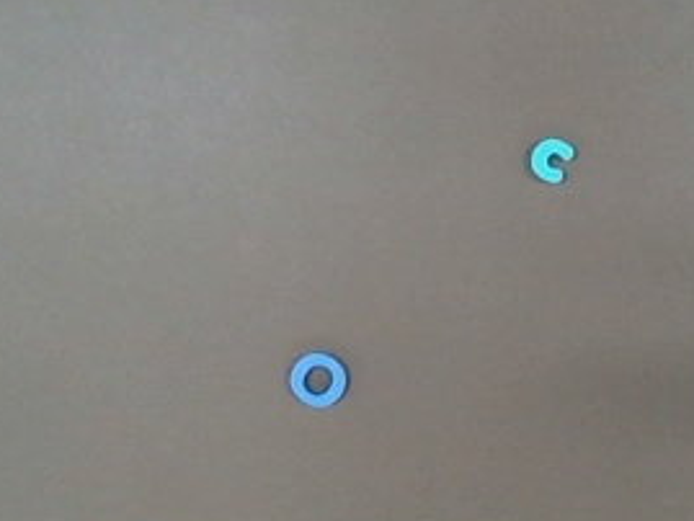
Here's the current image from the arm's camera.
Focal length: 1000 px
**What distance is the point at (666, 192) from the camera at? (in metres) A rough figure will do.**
0.57 metres

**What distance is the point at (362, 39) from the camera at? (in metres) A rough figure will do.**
0.58 metres

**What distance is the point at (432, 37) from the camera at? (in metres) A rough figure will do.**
0.58 metres

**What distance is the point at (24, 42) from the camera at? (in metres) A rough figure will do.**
0.61 metres

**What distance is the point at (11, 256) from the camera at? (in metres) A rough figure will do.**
0.62 metres

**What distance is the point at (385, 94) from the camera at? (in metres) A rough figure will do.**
0.59 metres

